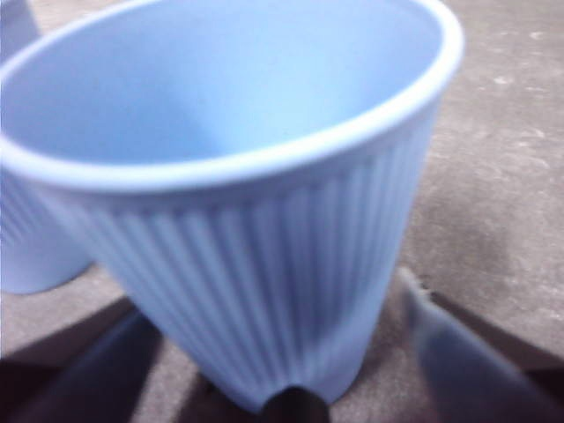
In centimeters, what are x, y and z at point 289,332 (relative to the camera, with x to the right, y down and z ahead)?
(0.0, 2.4, 7.7)

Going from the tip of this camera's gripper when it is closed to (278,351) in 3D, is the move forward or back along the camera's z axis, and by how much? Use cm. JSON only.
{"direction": "back", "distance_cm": 5.2}

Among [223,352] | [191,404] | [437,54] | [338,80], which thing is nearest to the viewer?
[437,54]

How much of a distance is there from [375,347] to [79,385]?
0.093 meters

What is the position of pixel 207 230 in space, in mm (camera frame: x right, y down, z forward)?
(-11, 3, 52)

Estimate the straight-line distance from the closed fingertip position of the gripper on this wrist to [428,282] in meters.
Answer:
0.058

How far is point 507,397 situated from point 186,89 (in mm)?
106

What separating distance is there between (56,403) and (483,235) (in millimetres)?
160

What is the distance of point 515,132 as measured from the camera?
0.220 metres

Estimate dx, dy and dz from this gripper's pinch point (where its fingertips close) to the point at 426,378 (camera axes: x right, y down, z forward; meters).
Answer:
(0.040, 0.023, -0.018)

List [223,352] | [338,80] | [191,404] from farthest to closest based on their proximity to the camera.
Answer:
1. [191,404]
2. [338,80]
3. [223,352]

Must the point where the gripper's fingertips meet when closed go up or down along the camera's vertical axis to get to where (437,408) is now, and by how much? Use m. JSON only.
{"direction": "down", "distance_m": 0.029}

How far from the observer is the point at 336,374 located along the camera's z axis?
0.106 m

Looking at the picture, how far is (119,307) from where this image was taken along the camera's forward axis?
0.336 feet

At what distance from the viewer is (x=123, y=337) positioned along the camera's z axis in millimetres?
98

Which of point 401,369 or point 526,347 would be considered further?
point 401,369

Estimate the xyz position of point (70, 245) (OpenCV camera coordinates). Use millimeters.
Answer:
(-91, 15, 166)

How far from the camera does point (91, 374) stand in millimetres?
85

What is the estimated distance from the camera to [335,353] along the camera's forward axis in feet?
0.308

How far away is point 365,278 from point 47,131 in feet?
0.221

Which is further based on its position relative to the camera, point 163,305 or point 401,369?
point 401,369

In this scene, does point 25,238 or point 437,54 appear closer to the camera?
point 437,54

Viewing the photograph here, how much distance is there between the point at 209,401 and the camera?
0.429ft

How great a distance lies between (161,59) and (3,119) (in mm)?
45

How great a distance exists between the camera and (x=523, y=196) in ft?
0.601

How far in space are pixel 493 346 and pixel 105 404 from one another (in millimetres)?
89

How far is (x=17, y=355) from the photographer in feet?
0.257
